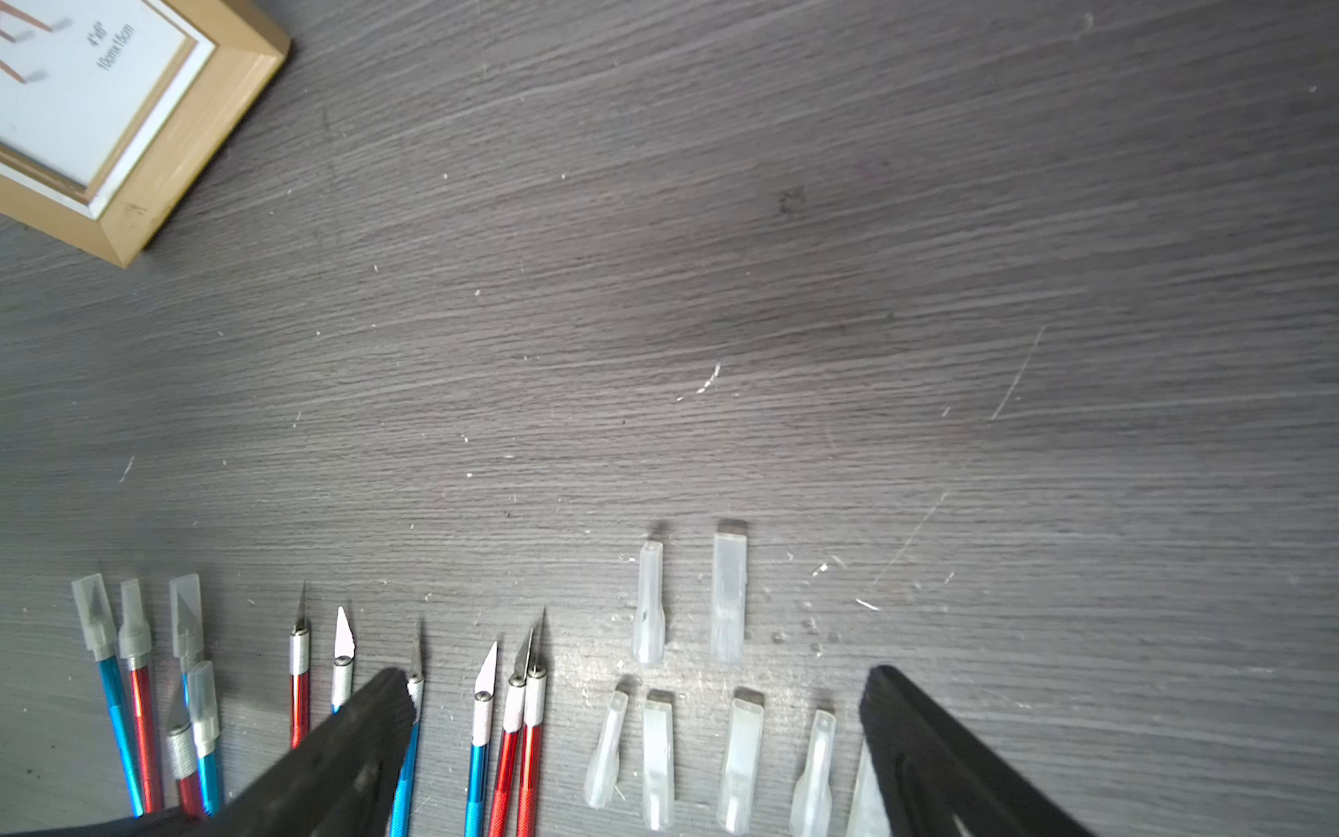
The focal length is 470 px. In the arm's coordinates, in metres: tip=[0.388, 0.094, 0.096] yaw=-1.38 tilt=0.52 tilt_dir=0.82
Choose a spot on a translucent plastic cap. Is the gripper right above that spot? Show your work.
Translucent plastic cap: at (732, 545)
Going straight down, the gripper lands at: (722, 559)
Offset right in the image ≈ 0.003 m
Offset up in the image ≈ 0.005 m
Image right, in the arm's axes = (cos(yaw), sin(yaw)) = (cos(-1.38), sin(-1.38)) = (0.190, -0.982)
Image up, in the arm's axes = (-sin(yaw), cos(yaw)) = (0.982, 0.190)
Move = offset right × image right + offset up × image up = 0.003 × (0.190, -0.982) + 0.005 × (0.982, 0.190) = (0.005, -0.002) m
Goal = tip + move = (0.388, 0.094) + (0.005, -0.002) = (0.393, 0.092) m
Length of the move = √(0.005² + (-0.002)²) = 0.005 m
Lined up (within 0.02 m)? 0.005 < 0.02, so yes
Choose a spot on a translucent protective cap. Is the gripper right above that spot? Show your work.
Translucent protective cap: at (602, 774)
Going straight down, the gripper lands at: (722, 559)
Offset right in the image ≈ -0.047 m
Offset up in the image ≈ -0.088 m
Image right, in the arm's axes = (cos(yaw), sin(yaw)) = (cos(-1.38), sin(-1.38)) = (0.190, -0.982)
Image up, in the arm's axes = (-sin(yaw), cos(yaw)) = (0.982, 0.190)
Move = offset right × image right + offset up × image up = -0.047 × (0.190, -0.982) + (-0.088) × (0.982, 0.190) = (-0.095, 0.029) m
Goal = tip + move = (0.388, 0.094) + (-0.095, 0.029) = (0.293, 0.123) m
Length of the move = √((-0.095)² + 0.029²) = 0.099 m
Lined up (within 0.02 m)? 0.099 ≥ 0.02, so no
